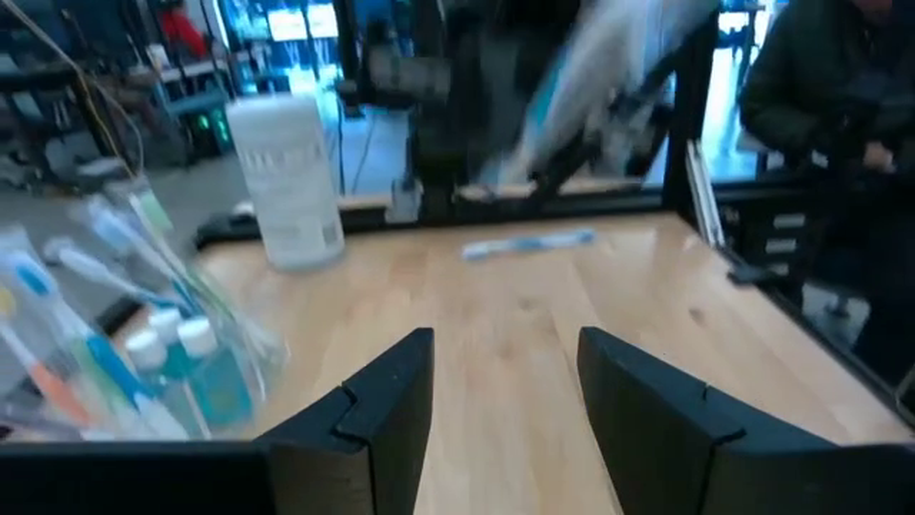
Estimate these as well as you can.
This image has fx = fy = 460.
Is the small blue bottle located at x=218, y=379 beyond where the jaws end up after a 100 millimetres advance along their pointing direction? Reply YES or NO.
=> YES
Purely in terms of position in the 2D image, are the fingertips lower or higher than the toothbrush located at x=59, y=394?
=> Higher
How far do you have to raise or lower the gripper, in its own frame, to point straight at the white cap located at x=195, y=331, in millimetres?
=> 112 millimetres down
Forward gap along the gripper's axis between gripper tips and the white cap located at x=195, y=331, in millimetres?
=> About 210 millimetres
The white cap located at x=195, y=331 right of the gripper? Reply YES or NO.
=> NO
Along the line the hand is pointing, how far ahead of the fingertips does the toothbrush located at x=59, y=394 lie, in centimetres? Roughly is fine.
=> About 15 centimetres
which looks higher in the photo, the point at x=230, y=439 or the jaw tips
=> The jaw tips
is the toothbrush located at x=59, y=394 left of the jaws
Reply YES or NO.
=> YES
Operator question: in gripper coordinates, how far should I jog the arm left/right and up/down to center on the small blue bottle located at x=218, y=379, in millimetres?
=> 198 millimetres left and 150 millimetres down
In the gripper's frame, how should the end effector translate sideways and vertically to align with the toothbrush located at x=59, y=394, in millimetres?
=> 271 millimetres left and 126 millimetres down
